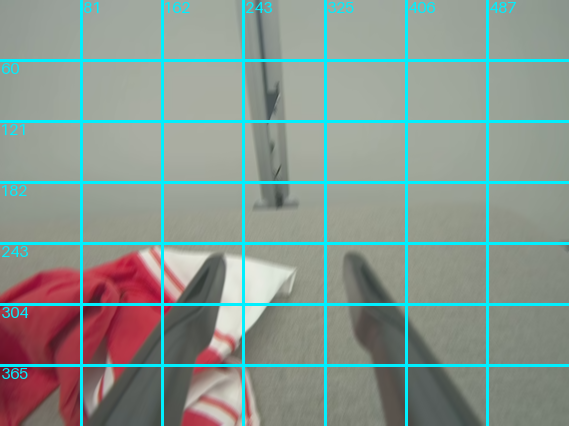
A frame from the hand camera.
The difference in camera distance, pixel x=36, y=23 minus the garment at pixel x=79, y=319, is 38 cm.
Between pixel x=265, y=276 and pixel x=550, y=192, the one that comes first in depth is pixel x=265, y=276.
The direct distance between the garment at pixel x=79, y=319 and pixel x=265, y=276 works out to 14 cm.
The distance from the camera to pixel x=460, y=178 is 71 cm.
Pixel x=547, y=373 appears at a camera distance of 20 cm.
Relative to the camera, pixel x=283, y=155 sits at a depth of 70 cm.
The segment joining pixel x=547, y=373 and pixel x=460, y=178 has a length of 59 cm.
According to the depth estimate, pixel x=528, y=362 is 21 cm from the camera.
